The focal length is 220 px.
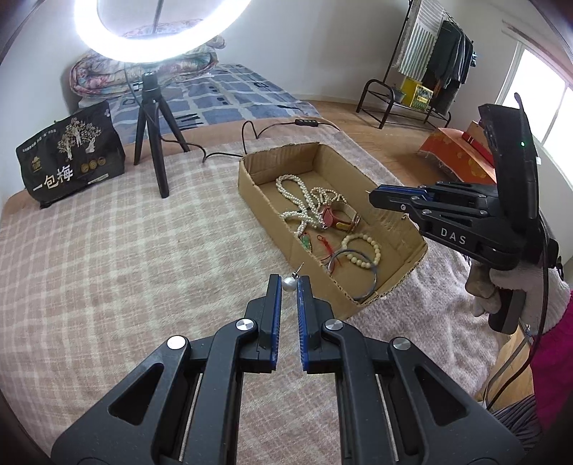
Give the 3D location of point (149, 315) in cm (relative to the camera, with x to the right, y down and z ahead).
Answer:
(-15.5, 10.1, 19.9)

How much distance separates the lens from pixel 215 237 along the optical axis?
0.935 ft

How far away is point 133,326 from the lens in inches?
7.26

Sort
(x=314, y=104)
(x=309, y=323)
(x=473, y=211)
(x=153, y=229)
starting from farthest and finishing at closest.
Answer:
(x=314, y=104) > (x=153, y=229) > (x=473, y=211) > (x=309, y=323)

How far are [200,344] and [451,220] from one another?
0.16 m

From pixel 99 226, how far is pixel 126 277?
112mm

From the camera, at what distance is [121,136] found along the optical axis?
42.3cm

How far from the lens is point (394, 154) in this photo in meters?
1.35

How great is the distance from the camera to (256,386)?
178 millimetres

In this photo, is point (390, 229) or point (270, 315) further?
point (390, 229)

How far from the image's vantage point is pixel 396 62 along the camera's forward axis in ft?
4.24

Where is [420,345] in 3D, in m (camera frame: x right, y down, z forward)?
(0.181, 0.163, 0.227)

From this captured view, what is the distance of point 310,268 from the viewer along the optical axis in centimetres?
23.1

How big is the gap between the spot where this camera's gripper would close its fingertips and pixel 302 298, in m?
0.03

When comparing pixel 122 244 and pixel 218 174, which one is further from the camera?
pixel 218 174

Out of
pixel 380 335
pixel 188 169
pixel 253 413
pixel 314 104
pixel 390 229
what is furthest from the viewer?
pixel 314 104

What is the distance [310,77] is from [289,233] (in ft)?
5.98

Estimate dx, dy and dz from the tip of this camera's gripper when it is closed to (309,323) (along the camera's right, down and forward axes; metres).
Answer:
(0.009, 0.003, -0.050)

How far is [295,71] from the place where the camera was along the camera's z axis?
1.45 metres

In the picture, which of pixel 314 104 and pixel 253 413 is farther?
pixel 314 104

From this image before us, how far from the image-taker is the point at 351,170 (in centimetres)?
35.1

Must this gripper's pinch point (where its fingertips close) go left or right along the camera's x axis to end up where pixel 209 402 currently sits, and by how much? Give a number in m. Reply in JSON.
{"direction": "left", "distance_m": 0.020}

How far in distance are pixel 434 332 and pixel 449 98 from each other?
2.56 meters

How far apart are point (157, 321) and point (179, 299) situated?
0.04m

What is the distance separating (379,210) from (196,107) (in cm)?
62.4

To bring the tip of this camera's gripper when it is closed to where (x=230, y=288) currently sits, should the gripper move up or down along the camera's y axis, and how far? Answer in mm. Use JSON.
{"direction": "down", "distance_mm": 39}

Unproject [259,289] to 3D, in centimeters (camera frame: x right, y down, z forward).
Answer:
(-3.2, 7.5, 24.9)
